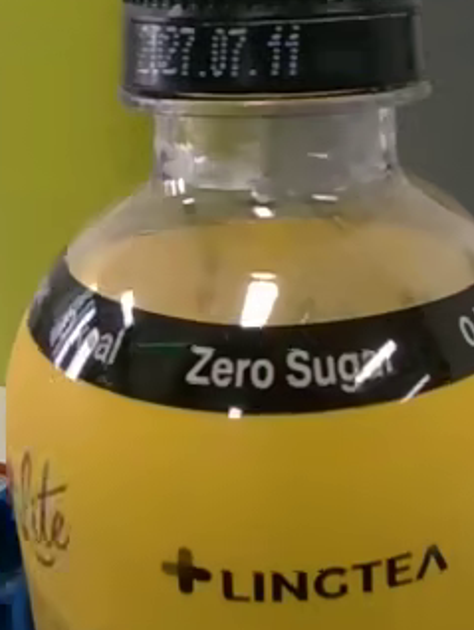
Quick one: depth of pixel (36,155)? 0.360 m
In three-dimensional space, how far apart are pixel (235,476) and pixel (300,26)? 0.044 m
Estimate how far from the lens pixel (469,58) is. 0.270 m
